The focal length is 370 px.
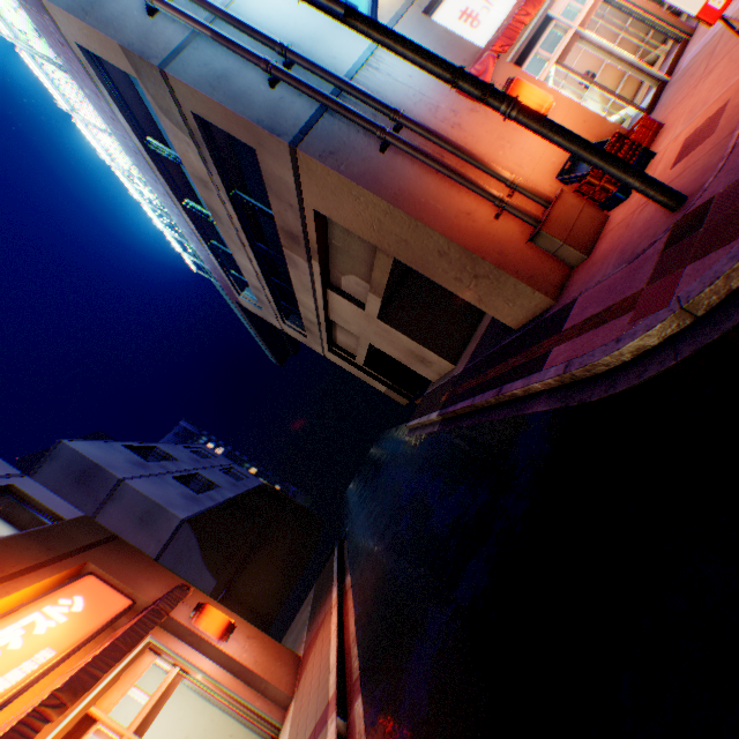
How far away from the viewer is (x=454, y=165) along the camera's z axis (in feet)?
23.7

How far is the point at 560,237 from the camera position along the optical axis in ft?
21.6

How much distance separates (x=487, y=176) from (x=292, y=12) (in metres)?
5.45

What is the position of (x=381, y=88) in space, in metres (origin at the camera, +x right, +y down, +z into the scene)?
(0.25, -5.69, 7.48)

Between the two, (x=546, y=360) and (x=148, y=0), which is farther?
(x=148, y=0)

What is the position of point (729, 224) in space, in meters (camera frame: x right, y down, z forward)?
(3.30, -1.33, 3.39)

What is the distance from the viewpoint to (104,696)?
6035 mm

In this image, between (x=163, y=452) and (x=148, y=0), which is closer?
(x=148, y=0)

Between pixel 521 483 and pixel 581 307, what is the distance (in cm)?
280

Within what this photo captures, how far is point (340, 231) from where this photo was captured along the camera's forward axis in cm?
987

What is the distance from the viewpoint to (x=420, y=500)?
834cm

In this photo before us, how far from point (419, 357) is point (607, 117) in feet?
29.4

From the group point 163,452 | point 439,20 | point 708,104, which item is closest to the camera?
point 708,104

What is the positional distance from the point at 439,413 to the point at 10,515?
11176 millimetres

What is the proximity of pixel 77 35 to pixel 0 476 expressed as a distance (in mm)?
10163

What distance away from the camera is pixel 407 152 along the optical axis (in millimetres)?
6879

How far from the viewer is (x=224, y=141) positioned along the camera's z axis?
9172 millimetres

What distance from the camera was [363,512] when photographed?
15.0 metres

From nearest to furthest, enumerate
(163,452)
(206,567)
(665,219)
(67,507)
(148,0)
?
(665,219), (148,0), (67,507), (206,567), (163,452)

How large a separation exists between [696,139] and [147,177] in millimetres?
14766

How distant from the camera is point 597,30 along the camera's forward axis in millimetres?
10867

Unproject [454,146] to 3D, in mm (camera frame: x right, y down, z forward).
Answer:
(1581, -4162, 6883)

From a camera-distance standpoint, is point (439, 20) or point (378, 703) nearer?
point (378, 703)
